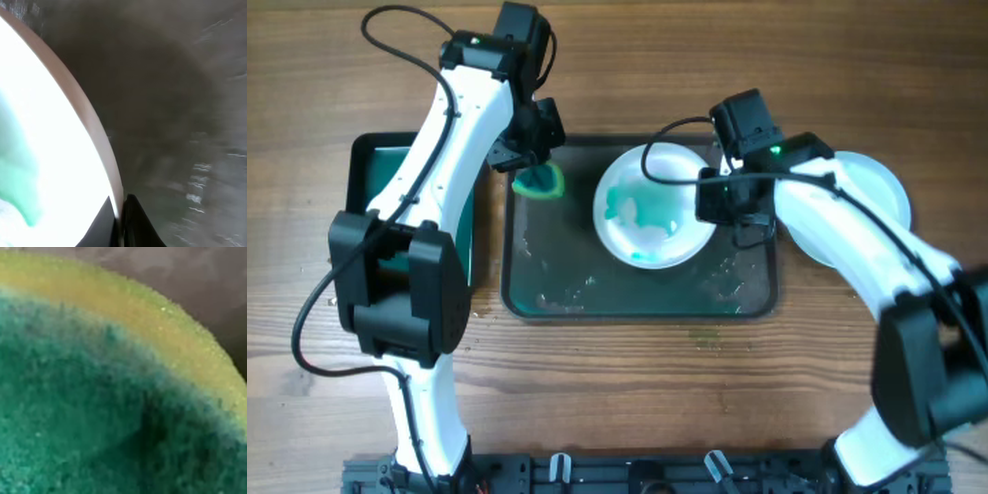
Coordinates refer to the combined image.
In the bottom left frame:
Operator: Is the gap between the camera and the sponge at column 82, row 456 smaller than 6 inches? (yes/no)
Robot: yes
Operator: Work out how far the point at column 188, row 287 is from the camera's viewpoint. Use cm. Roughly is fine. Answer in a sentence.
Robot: The point at column 188, row 287 is at a depth of 19 centimeters.
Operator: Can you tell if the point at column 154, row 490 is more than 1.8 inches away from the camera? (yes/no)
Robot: yes
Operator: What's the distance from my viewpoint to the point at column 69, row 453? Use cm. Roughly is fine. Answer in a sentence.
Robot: Along the camera's viewing axis, the point at column 69, row 453 is 7 centimeters out.
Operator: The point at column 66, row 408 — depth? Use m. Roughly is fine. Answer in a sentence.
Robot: Looking through the camera, the point at column 66, row 408 is about 0.07 meters away.
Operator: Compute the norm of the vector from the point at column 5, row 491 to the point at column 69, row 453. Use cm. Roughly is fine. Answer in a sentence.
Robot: The point at column 5, row 491 and the point at column 69, row 453 sit about 1 centimeter from each other.
